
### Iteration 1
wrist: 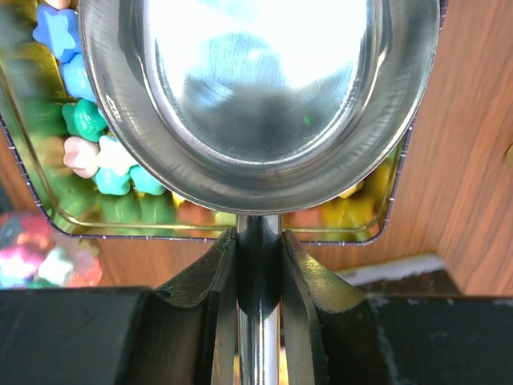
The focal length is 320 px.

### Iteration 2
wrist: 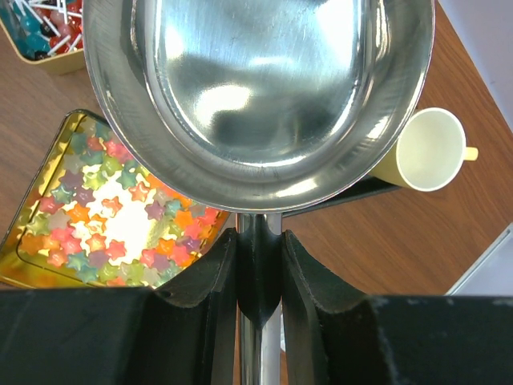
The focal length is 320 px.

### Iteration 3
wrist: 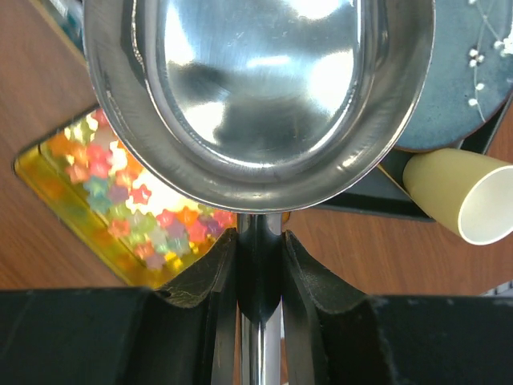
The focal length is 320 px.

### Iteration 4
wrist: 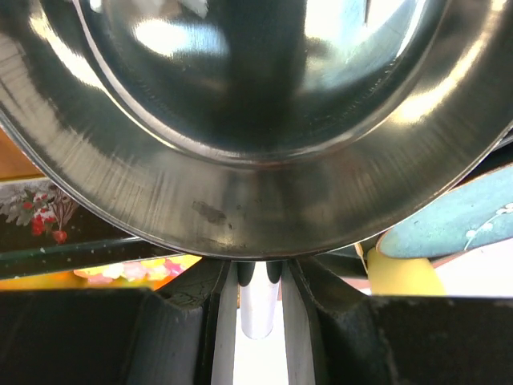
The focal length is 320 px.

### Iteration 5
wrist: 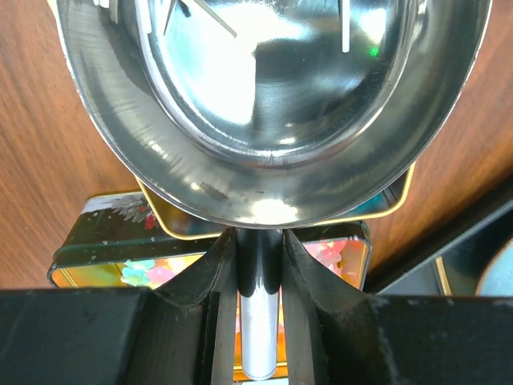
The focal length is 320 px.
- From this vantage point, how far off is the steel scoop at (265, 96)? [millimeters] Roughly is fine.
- 130 mm.
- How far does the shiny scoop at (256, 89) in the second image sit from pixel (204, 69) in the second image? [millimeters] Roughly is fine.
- 21 mm.
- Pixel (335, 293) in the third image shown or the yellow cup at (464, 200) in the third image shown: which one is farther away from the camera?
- The yellow cup at (464, 200) in the third image shown.
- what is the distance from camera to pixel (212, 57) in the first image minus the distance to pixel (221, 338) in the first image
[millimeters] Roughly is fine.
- 24 mm.
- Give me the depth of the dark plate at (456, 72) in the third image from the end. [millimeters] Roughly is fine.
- 326 mm.
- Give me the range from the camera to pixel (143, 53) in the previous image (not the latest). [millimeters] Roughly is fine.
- 108 mm.
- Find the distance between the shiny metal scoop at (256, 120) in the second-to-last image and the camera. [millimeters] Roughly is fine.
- 123 mm.
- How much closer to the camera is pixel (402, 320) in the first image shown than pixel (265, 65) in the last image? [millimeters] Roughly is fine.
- 95 mm.
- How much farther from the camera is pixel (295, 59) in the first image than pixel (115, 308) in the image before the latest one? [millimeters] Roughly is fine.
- 80 mm.
